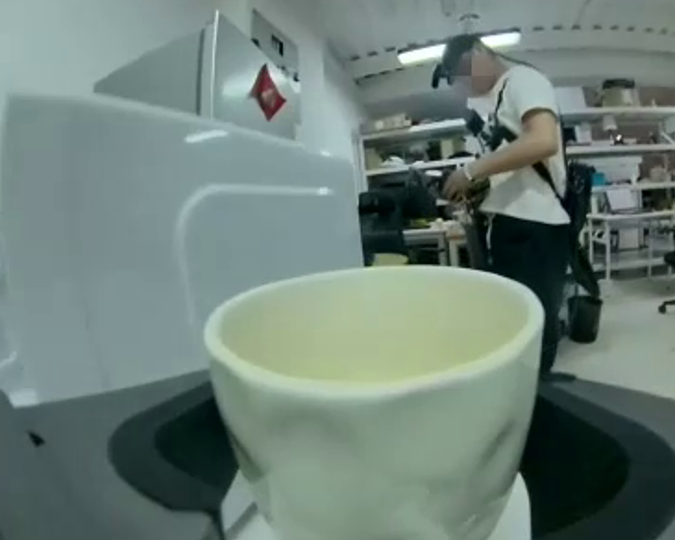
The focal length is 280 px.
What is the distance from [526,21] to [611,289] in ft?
9.91

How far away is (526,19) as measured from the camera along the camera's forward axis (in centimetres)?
184.4

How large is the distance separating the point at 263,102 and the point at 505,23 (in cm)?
318.1

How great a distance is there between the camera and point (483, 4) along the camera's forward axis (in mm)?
1761

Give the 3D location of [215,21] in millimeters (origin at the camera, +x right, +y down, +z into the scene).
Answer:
(-329, -600, 521)

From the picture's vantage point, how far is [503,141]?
75.5cm

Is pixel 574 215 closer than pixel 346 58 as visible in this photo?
Yes

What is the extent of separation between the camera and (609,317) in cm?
157.2

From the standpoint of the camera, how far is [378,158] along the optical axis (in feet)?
10.24

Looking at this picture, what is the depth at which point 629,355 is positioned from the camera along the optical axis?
111.9cm

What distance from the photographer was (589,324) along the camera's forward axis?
4.458ft

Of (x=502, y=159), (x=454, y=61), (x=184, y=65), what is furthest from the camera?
(x=454, y=61)

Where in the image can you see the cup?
(376, 415)

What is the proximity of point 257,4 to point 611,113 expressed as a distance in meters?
3.43

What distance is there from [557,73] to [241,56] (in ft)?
12.42

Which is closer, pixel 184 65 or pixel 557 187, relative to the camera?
pixel 184 65

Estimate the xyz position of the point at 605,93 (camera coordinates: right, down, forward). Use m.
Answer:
(2.900, -1.899, 1.840)

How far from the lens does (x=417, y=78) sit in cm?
301.4
